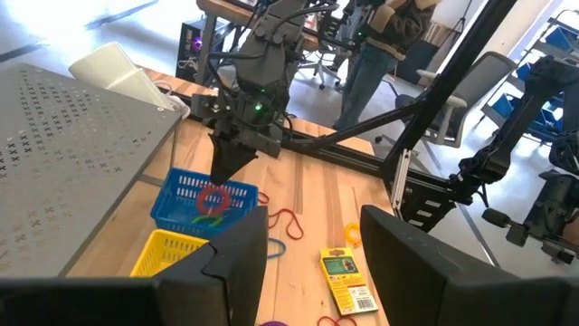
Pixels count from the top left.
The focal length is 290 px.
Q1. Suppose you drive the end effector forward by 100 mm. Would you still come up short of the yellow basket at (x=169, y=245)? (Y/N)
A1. Y

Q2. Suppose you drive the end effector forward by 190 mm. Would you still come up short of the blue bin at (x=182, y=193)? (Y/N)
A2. Y

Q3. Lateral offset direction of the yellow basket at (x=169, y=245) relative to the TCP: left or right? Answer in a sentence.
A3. Relative to my fingers, the yellow basket at (x=169, y=245) is on my left.

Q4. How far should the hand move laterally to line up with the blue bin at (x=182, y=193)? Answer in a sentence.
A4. The off-center distance of the blue bin at (x=182, y=193) from the gripper centerline is 7.9 in to the left.

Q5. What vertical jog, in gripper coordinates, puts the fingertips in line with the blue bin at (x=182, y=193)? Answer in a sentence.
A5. The up/down offset of the blue bin at (x=182, y=193) from the tool axis, in gripper coordinates, is 6.4 in down.

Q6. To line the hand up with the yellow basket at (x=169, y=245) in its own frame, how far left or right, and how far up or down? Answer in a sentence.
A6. Aligning the claw with the yellow basket at (x=169, y=245) in the tool frame takes 7.0 in to the left and 7.3 in down.

